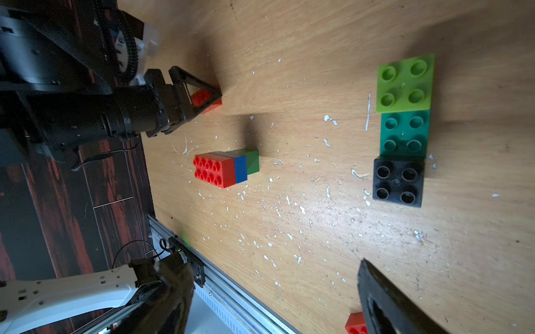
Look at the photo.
> Distance from the end of the fingers to the lego at (x=405, y=77), please. Report lengths in centimetres.
14.0 centimeters
